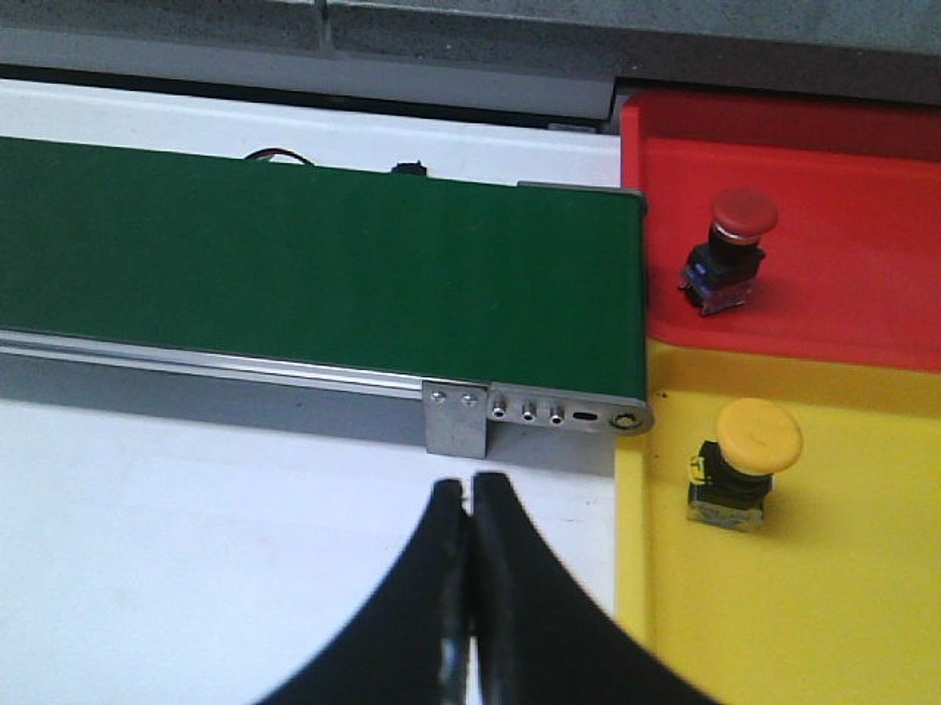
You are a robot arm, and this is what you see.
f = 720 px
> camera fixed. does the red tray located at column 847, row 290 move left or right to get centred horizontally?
left
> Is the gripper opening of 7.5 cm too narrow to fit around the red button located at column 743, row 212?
no
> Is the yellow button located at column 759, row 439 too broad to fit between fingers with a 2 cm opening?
yes
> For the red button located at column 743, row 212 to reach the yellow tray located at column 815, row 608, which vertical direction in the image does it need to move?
down
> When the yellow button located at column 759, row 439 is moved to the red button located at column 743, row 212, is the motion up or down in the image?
up
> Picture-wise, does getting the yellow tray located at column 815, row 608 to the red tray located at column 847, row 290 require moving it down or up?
up
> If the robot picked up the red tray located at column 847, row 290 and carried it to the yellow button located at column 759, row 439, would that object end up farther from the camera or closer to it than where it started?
closer
